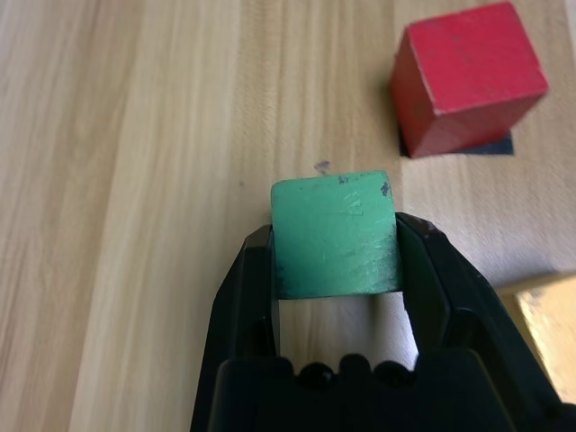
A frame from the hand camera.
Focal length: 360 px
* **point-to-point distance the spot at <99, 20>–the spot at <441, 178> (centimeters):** 21
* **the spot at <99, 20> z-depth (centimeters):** 21
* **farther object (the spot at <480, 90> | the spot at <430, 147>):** spot at <430, 147>
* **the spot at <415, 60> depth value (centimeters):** 14
